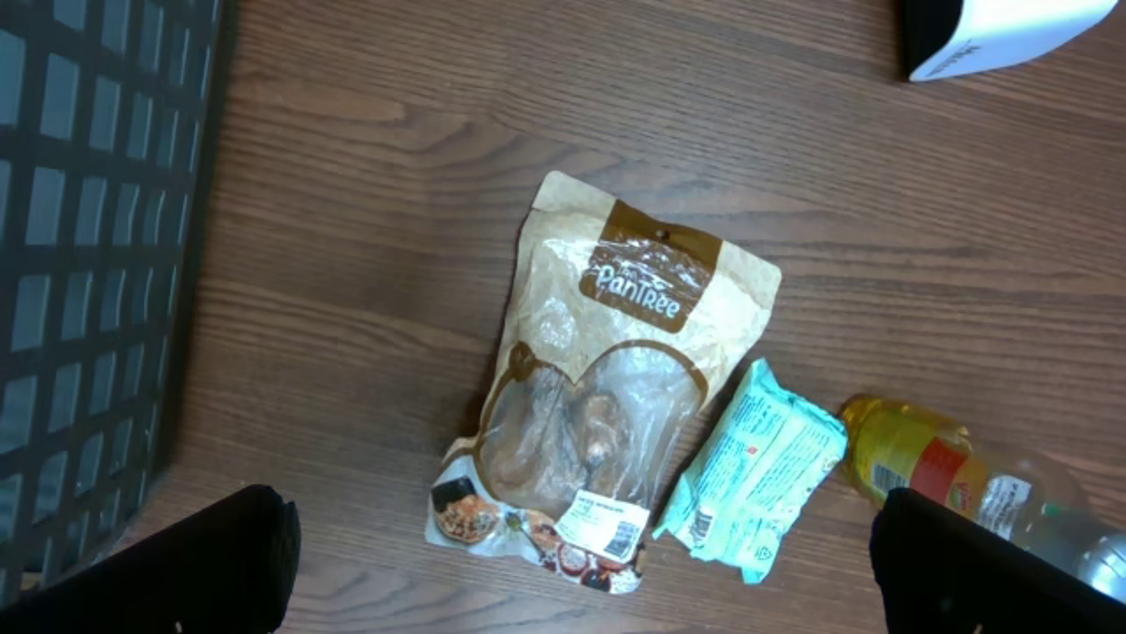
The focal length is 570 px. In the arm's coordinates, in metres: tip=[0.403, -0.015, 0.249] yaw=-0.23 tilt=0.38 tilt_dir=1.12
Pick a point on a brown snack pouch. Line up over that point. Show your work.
Brown snack pouch: pixel (643, 298)
Where the gripper would land: (526, 345)
Offset right in the picture ≈ 0.068 m
Offset up in the picture ≈ 0.027 m
Picture right, in the arm's axes = (cos(yaw), sin(yaw)) = (cos(-0.23), sin(-0.23)) = (0.974, -0.228)
Picture up, in the arm's axes = (-sin(yaw), cos(yaw)) = (0.228, 0.974)
Move = offset right × picture right + offset up × picture up = 0.068 × (0.974, -0.228) + 0.027 × (0.228, 0.974) = (0.072, 0.011) m
New position = tip + move = (0.403, -0.015) + (0.072, 0.011) = (0.475, -0.004) m
Length of the move = √(0.072² + 0.011²) = 0.073 m
Lined up before moving (within 0.02 m)? 0.073 ≥ 0.02, so no
